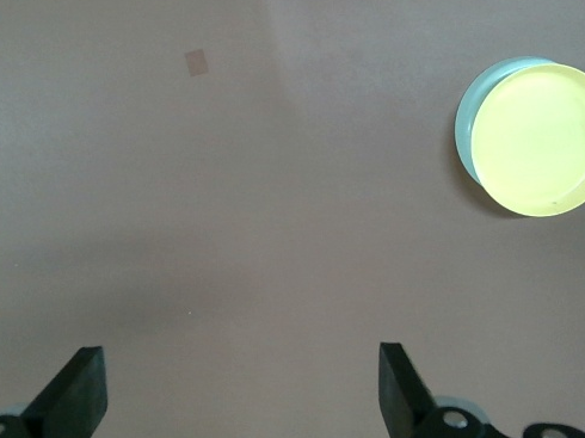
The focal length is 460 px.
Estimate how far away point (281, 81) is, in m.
0.574
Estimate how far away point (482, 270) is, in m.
0.607
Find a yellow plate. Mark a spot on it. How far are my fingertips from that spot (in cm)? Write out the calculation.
Where the fingertips would meet: at (244, 353), depth ≈ 16.4 cm
Yellow plate: at (547, 128), depth ≈ 57.2 cm
Forward = object depth − fingertip depth = 57.2 − 16.4 = 40.8 cm
Right of the fingertips ≈ 35.1 cm
Down from the fingertips ≈ -12.4 cm
Straight-line distance = √(forward² + right² + down²) = √(40.8² + 35.1² + (-12.4)²) = 55.2 cm
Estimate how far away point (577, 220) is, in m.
0.605
